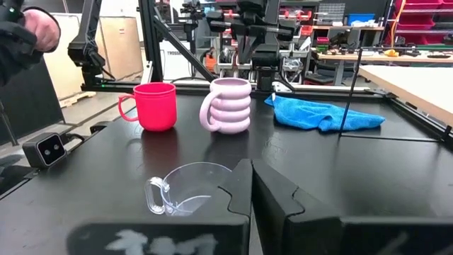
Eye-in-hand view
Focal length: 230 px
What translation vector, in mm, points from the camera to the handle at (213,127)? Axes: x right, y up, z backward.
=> (-29, 1, -459)
